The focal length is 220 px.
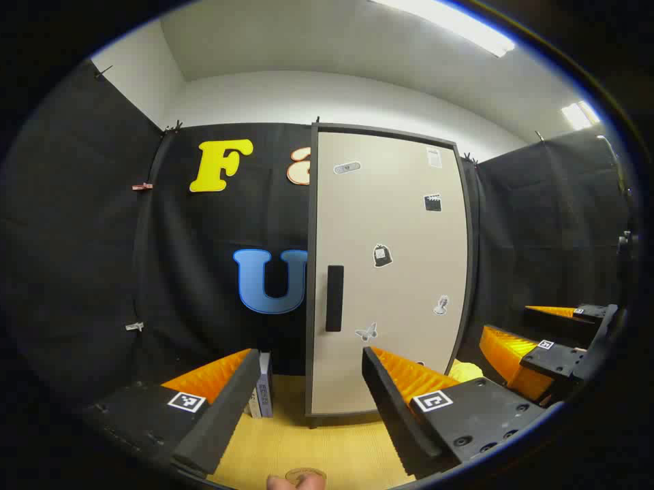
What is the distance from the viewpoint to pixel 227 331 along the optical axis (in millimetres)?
794

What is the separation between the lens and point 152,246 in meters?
0.736

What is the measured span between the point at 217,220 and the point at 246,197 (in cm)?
16.8

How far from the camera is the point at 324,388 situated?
41.5 centimetres

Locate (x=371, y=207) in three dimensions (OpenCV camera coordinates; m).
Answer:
(0.094, -0.089, 0.443)

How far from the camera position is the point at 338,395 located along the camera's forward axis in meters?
0.417

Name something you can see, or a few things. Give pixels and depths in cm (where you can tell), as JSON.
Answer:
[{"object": "pale wooden bench", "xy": [318, 446]}, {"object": "cabinet", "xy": [386, 272], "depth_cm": 43.6}, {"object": "dark vertical handle", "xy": [334, 298], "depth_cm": 40.8}, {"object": "small round brownish disc", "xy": [306, 474]}, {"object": "small box", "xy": [263, 395], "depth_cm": 46.4}]

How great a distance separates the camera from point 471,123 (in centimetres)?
111.8

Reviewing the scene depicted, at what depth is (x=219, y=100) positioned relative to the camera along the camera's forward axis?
907 mm

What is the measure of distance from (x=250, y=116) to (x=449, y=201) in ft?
3.528

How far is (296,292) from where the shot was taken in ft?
2.819

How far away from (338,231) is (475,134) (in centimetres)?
155.3

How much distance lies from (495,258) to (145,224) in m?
1.834

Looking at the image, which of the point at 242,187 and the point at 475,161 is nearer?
the point at 242,187

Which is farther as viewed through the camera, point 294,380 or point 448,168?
point 294,380

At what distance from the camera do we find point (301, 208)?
91.1cm

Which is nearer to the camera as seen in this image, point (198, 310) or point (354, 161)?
point (354, 161)

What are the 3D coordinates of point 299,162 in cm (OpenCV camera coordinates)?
(-12.2, -43.3, 93.0)
